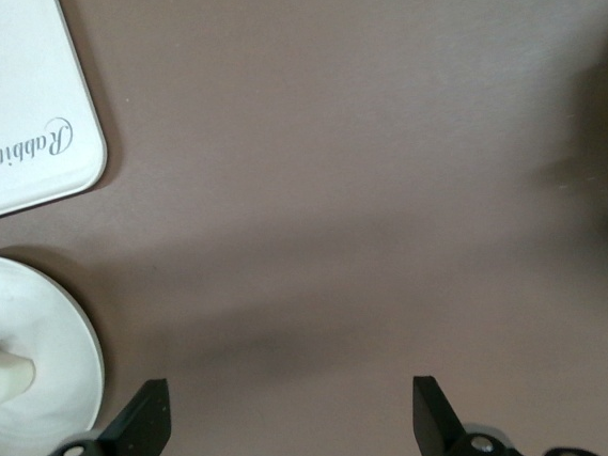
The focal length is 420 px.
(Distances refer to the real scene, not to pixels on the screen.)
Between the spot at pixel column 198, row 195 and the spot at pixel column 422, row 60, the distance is 196 mm.
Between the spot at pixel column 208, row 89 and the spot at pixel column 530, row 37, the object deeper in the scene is the spot at pixel column 208, row 89.
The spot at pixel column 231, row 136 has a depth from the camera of 320 mm.
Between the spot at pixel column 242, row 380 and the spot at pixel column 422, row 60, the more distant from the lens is the spot at pixel column 242, row 380.
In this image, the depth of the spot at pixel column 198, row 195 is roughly 332 mm.
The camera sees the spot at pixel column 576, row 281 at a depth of 295 mm.
